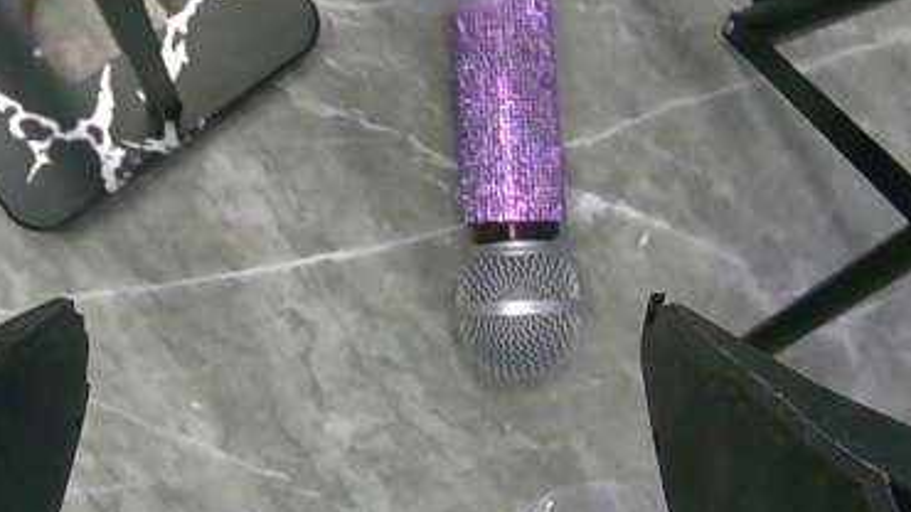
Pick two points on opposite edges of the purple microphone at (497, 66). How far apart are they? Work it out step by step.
Real size ~ 3.9 cm
Endpoints: (457, 69), (556, 62)
Size in pixels = sqrt((556 - 457)**2 + (69 - 62)**2) = 99 px
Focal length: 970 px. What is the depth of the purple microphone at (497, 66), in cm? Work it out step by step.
Depth = focal length * real size / size in pixels = 970 * 3.9 / 99 = 38.2 cm
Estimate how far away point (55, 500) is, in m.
0.136
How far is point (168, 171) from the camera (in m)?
0.384
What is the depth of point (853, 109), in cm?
44.9
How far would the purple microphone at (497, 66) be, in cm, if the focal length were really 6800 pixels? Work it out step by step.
Depth = focal length * real size / size in pixels = 6800 * 3.9 / 99 = 267.9 cm
